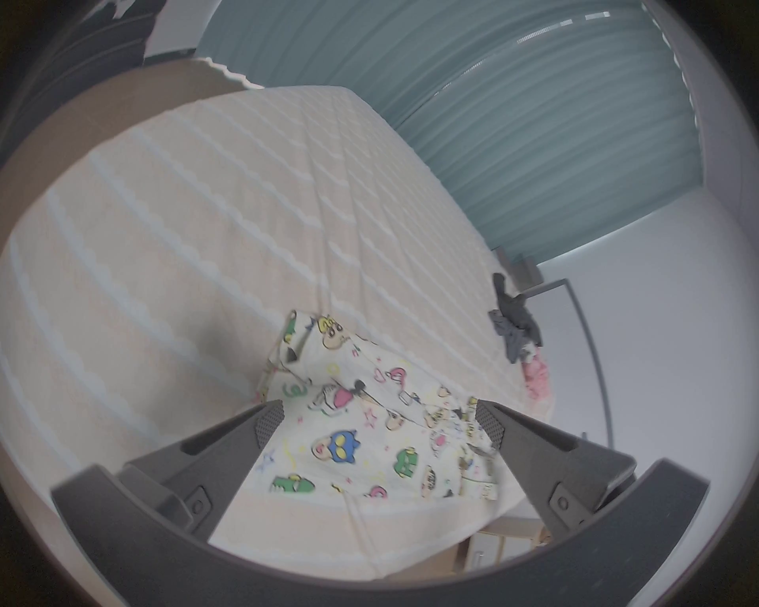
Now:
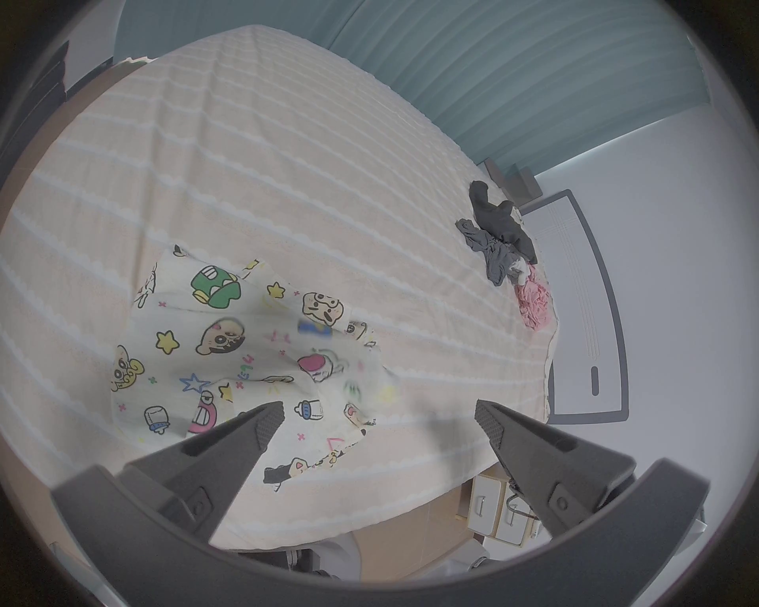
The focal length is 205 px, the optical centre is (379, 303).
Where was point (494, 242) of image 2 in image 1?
[512, 328]
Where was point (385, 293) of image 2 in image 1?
[461, 369]
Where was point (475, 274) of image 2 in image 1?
[500, 354]
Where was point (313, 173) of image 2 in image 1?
[421, 270]
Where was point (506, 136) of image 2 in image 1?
[519, 230]
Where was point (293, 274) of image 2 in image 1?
[422, 353]
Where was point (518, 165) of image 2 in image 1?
[524, 254]
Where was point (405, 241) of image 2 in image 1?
[467, 330]
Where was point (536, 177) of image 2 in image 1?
[539, 265]
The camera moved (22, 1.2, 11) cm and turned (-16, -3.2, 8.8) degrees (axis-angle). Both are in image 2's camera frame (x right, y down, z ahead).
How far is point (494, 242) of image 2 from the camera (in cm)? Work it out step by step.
Same point in image 1: (512, 328)
Lens distortion: too large to triangulate
Depth by eye ≈ 64.7 cm
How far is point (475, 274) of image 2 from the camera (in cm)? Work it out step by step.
Same point in image 1: (500, 354)
Lens distortion: too large to triangulate
Depth by eye ≈ 57.5 cm
